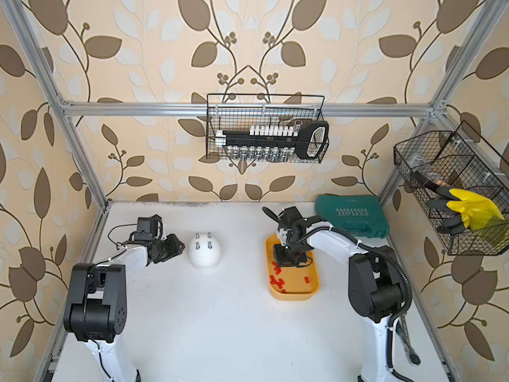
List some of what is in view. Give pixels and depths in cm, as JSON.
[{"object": "socket set rail black", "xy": [281, 142], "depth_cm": 84.8}]
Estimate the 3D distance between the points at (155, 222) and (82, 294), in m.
0.345
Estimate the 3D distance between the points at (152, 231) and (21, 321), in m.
0.426
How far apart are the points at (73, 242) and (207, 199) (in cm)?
54.6
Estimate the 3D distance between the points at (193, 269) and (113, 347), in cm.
49.9
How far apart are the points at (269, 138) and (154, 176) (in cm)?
51.4
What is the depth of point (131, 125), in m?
0.993
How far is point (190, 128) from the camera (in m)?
0.999
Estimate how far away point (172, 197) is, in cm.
124.3
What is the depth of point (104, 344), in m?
0.538
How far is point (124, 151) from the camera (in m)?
1.078
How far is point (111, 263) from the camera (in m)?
0.566
